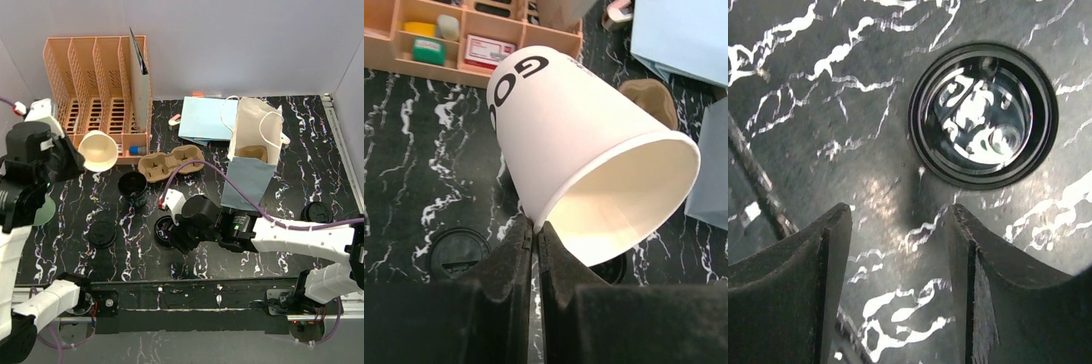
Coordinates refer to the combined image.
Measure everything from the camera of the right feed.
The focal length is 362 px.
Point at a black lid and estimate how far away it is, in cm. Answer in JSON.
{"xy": [984, 115], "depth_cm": 23.7}
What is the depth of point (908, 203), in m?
0.245
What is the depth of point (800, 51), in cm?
24.8
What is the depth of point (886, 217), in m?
0.247
